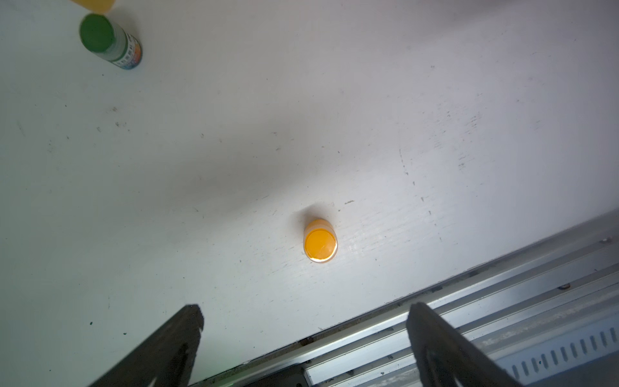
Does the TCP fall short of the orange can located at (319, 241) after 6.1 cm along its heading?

Yes.

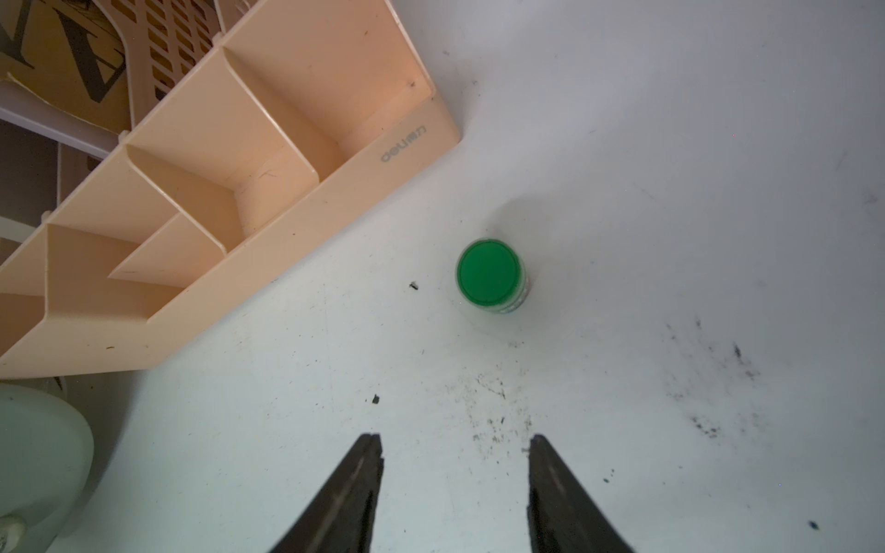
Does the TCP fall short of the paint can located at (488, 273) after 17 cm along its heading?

No.

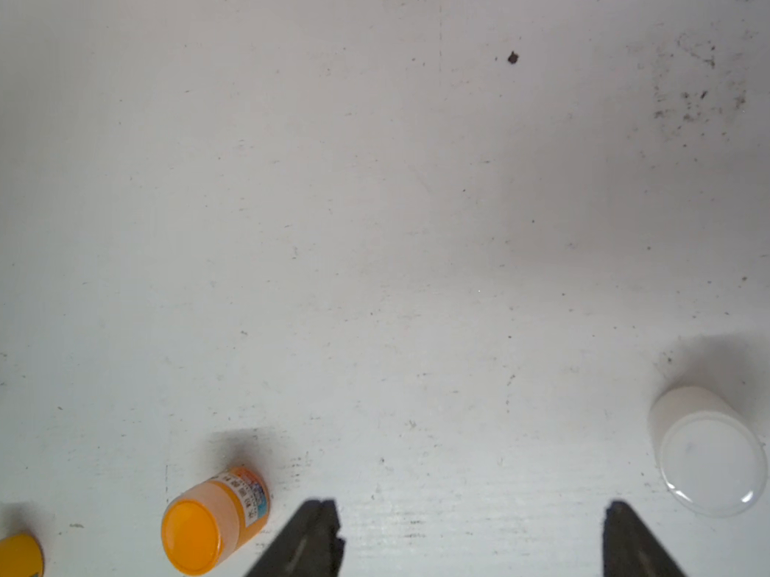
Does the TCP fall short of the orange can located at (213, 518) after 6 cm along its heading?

Yes.

